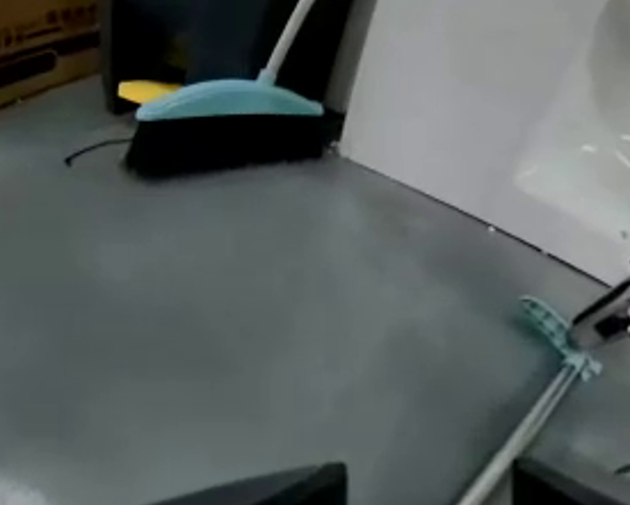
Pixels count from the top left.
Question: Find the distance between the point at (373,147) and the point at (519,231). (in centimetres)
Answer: Estimated: 27.7 cm.

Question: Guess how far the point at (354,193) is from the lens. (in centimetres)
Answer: The camera is 50.9 cm from the point at (354,193).

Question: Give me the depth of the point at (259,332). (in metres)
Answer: Looks like 0.298 m.

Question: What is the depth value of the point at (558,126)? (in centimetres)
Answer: Depth: 38.9 cm.

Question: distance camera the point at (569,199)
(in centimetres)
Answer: It's roughly 42.3 cm from the lens.

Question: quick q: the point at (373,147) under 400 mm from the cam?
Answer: no

